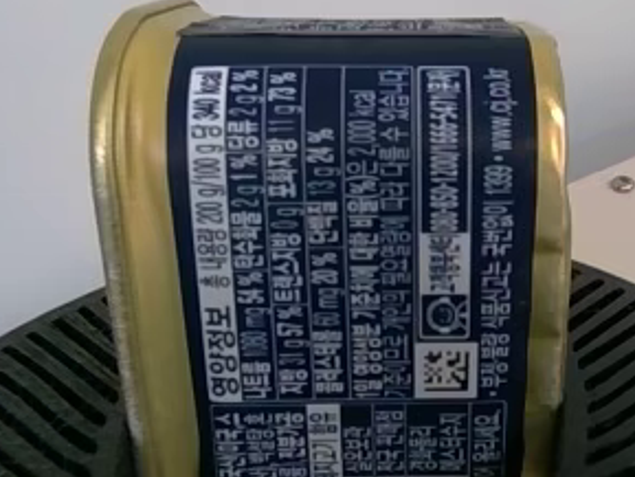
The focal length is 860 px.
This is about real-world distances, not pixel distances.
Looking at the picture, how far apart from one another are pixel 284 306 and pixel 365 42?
0.029 metres

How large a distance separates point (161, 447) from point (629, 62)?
502 mm

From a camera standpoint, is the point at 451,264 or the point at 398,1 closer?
the point at 451,264

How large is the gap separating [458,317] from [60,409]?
0.046m

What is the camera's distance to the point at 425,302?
0.091m

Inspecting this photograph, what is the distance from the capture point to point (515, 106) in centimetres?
8.6

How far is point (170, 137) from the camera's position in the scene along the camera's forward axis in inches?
3.51

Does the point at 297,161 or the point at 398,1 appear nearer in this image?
the point at 297,161

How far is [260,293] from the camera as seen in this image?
0.303 feet

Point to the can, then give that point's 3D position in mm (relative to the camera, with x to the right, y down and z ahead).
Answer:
(354, 390), at (4, 17, 94)

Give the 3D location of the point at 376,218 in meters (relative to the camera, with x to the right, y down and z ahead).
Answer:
(0.006, -0.002, 0.089)

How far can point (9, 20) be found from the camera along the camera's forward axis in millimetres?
374

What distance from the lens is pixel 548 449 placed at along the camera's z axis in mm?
95

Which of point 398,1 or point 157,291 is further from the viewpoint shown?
point 398,1

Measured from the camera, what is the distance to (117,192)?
0.091 m

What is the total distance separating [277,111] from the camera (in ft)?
0.291

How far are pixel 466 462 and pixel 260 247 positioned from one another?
0.034 m

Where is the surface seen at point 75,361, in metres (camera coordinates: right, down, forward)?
(-0.029, 0.015, 0.108)
